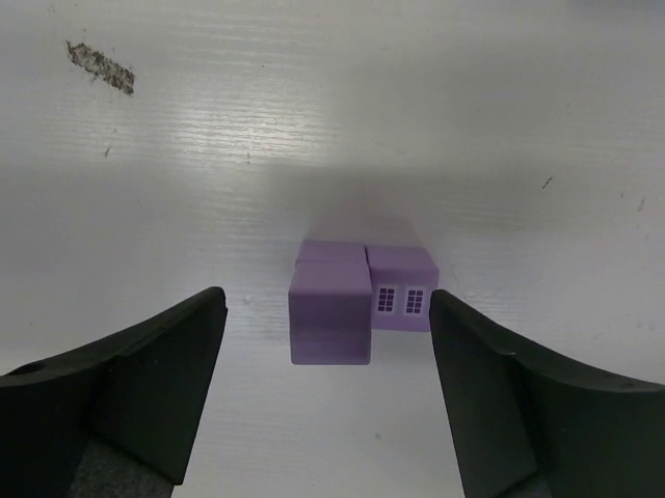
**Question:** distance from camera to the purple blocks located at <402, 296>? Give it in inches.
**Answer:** 6.7 inches or so.

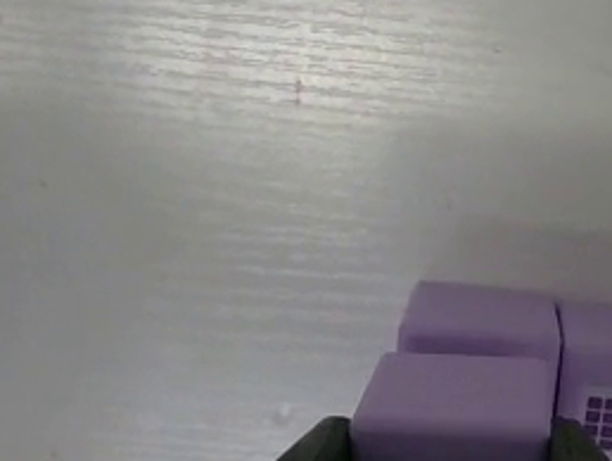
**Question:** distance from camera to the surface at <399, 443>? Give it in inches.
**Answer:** 5.1 inches or so.

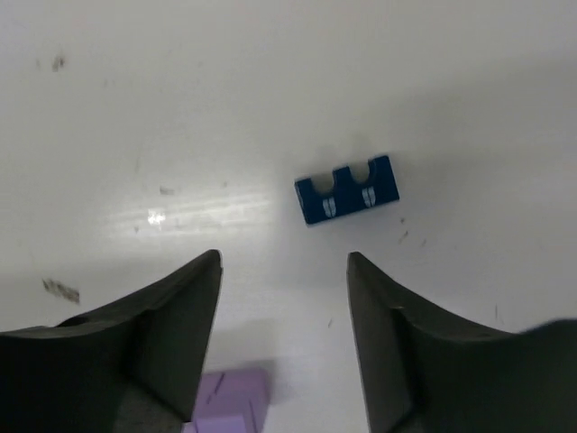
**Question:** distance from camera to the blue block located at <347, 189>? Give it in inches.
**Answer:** 8.5 inches or so.

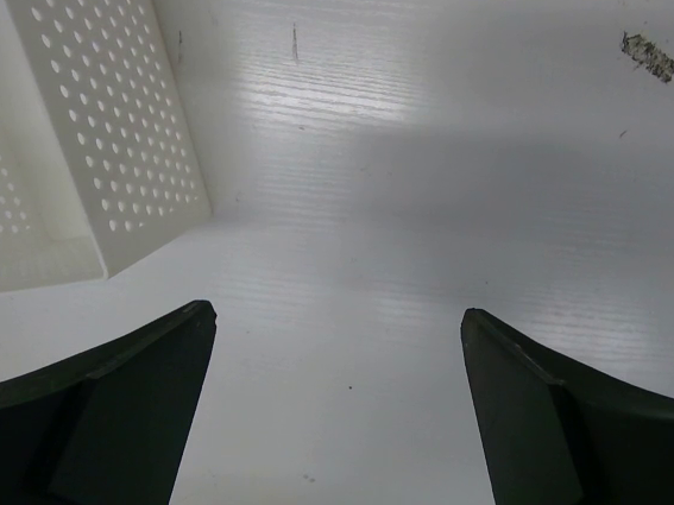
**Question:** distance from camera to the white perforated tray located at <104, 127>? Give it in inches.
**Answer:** 8.1 inches or so.

